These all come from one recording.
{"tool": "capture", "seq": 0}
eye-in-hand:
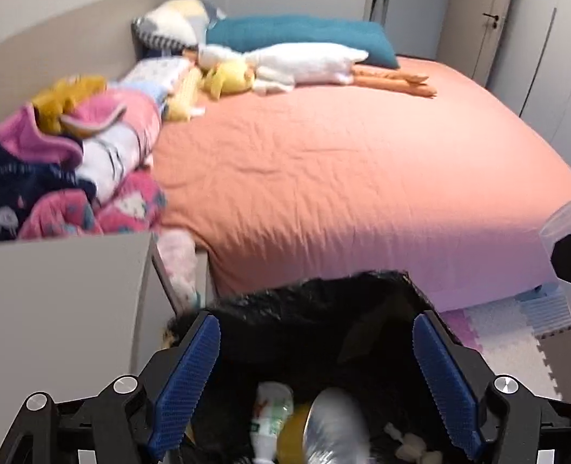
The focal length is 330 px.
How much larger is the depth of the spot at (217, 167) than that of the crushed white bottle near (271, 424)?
0.478 m
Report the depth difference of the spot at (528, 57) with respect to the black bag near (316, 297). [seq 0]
1.223 m
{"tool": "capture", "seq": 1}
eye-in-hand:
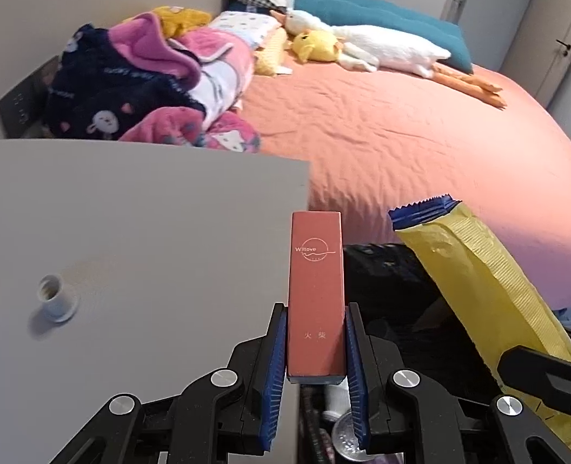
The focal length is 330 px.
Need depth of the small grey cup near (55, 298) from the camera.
0.195 m
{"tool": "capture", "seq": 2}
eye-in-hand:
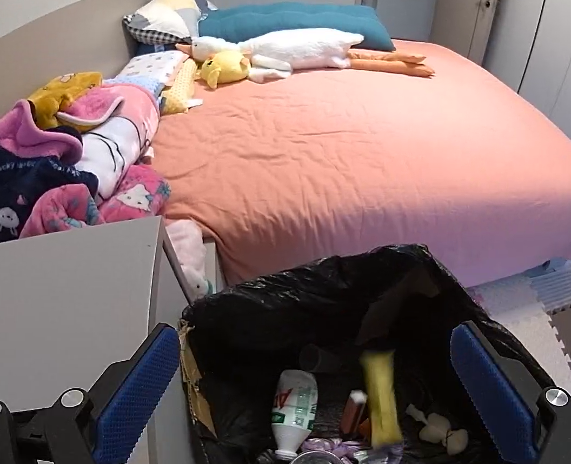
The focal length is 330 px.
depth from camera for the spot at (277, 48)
1.285 m
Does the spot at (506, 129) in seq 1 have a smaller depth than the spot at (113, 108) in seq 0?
No
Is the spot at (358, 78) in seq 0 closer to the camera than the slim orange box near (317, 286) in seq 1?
No
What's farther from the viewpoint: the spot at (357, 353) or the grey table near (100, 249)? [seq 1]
The grey table near (100, 249)
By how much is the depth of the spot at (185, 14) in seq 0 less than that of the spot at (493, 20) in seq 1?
1.390 m
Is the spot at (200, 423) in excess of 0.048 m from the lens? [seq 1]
Yes
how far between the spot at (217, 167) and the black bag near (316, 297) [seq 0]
0.603 m
